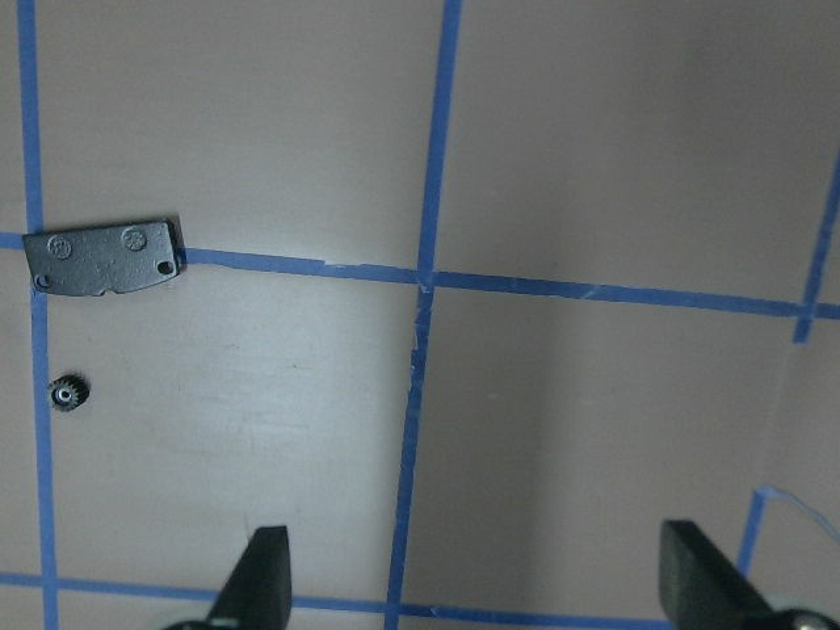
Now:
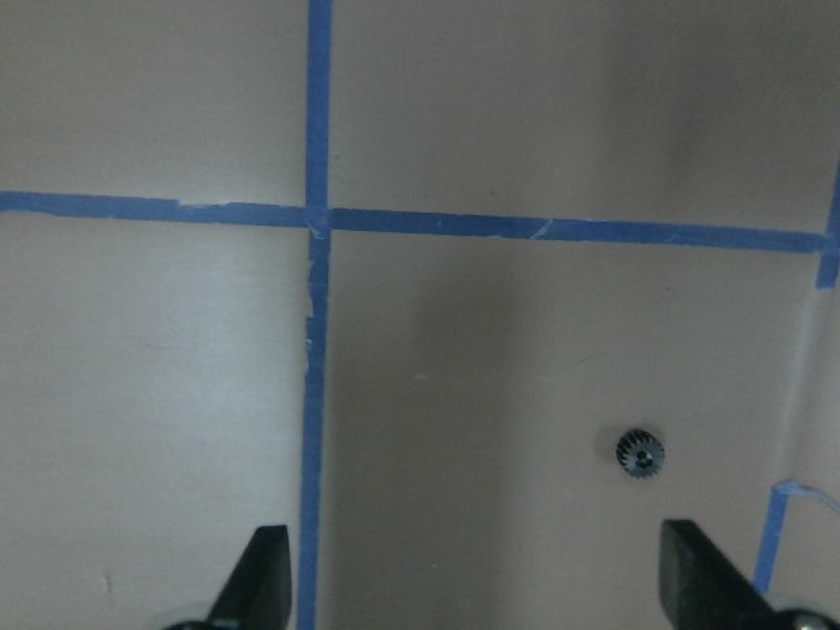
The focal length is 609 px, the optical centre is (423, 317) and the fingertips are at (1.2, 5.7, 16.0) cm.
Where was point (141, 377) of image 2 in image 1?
[286, 389]
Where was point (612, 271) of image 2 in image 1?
[640, 324]
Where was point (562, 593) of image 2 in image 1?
[586, 570]
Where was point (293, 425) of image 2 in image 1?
[396, 429]
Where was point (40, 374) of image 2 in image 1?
[211, 385]
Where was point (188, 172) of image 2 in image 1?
[333, 240]
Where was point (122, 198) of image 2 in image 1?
[283, 258]
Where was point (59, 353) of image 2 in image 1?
[227, 370]
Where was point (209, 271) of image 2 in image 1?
[342, 313]
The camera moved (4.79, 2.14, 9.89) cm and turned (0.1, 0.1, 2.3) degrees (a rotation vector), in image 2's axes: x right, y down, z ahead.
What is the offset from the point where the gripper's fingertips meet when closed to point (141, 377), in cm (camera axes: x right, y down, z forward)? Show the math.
Same point in image 1: (286, 389)
Lens distortion: small
Corrected for the turn = (286, 389) rotated by (-0.1, -0.1, -2.3) degrees = (288, 396)
Disparity in x = 288 - 141 = 147 px
Pixels from centre = 288 - 423 = -135 px
Depth = (focal length * move right - pixels from centre * move ahead) / disparity = (609 * 4.79 - (-135) * 9.89) / 147 = (2917.11 - (-1335.15)) / 147 = 4252.26 / 147 = 28.9 cm
Right of the camera = (x - centre x) * depth / focal length = (141 - 423) * 28.9 / 609 = -13.4 cm
Down from the camera = (y - centre y) * depth / focal length = (377 - 317) * 28.9 / 609 = 2.8 cm
From the fingertips = (right, down, depth) - fingertips = (-13.4, 2.8, 28.9) - (1.2, 5.7, 16.0) = (-14.6, -2.9, 12.9) cm
Is that point where the fingertips would close? no
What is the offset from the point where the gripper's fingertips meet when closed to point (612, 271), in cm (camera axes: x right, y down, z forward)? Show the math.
Same point in image 1: (640, 324)
Lens distortion: small
Corrected for the turn = (640, 324) rotated by (-0.1, -0.1, -2.3) degrees = (639, 316)
Disparity in y = 316 - 271 = 45 px
Pixels from centre = 316 - 317 = -1 px
Depth = (focal length * move down - pixels from centre * move ahead) / disparity = (609 * 2.14 - (-1) * 9.89) / 45 = (1303.26 - (-9.89)) / 45 = 1313.15 / 45 = 29.2 cm
Right of the camera = (x - centre x) * depth / focal length = (612 - 423) * 29.2 / 609 = 9.1 cm
Down from the camera = (y - centre y) * depth / focal length = (271 - 317) * 29.2 / 609 = -2.2 cm
From the fingertips = (right, down, depth) - fingertips = (9.1, -2.2, 29.2) - (1.2, 5.7, 16.0) = (7.9, -7.9, 13.2) cm
Is that point where the fingertips would close? no
